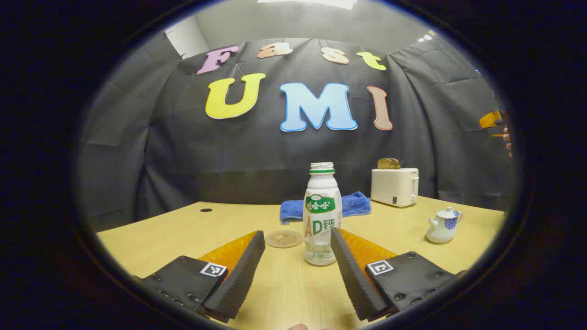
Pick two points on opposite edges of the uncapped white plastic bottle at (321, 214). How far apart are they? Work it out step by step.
True size ≈ 6.2 cm
Endpoints: (302, 214), (342, 214)
Size in pixels = 342 - 302 = 40 px
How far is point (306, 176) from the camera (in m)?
0.685
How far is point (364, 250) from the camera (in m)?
0.091
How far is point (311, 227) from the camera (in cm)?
21.2
